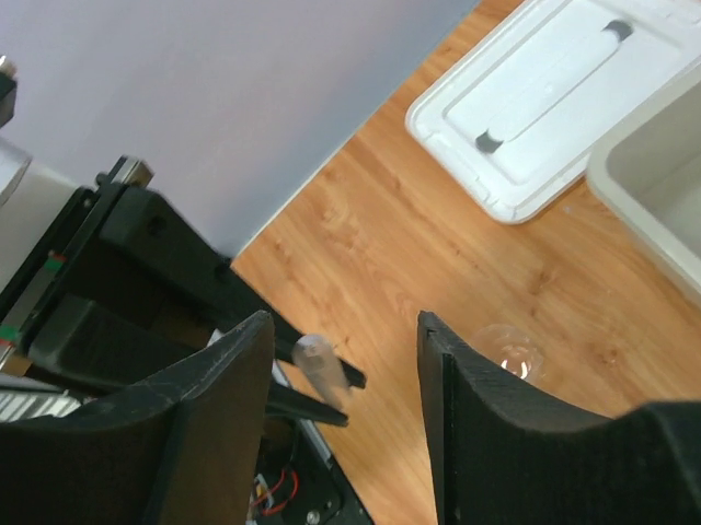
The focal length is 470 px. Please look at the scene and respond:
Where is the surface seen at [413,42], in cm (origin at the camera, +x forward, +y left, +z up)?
(65.2, -8.9, 30.9)

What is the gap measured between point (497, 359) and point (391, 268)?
0.159 m

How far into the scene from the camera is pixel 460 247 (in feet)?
1.683

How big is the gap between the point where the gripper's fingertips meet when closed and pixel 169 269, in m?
0.063

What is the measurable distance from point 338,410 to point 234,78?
1.521 ft

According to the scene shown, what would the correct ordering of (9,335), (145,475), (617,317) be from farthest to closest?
1. (617,317)
2. (9,335)
3. (145,475)

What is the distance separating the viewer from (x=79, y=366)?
139mm

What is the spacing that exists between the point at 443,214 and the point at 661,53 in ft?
0.903

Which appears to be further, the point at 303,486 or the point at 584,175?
the point at 303,486

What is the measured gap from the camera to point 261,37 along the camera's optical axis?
0.537 m

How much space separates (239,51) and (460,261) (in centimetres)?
34.4

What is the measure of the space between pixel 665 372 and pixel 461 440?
0.401m

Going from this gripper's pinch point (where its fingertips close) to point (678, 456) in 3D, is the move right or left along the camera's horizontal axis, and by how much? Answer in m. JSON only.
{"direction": "right", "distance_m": 0.024}

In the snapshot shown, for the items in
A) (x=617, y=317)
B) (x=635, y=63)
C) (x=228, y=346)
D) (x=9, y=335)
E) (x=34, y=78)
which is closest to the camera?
(x=228, y=346)

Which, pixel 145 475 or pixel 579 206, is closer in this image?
pixel 145 475

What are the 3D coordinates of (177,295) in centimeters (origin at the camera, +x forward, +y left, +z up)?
(17.4, 6.3, -1.2)

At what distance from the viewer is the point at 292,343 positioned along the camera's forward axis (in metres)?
0.193

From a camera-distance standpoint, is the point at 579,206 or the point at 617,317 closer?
the point at 617,317

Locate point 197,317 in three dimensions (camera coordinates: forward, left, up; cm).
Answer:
(18.7, 6.0, -2.2)

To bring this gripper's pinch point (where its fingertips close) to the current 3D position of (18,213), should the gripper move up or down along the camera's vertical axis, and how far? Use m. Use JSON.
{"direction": "up", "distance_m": 0.033}

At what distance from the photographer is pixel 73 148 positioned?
0.512 meters

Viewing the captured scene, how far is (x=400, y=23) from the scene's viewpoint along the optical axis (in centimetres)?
62.1

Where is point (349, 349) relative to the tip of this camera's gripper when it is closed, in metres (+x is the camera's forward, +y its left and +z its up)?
(0.391, -0.002, -0.081)

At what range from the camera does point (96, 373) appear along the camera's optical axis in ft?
0.470

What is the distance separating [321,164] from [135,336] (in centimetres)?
59.0

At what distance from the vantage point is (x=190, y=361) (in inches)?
3.97

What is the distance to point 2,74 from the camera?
117 mm
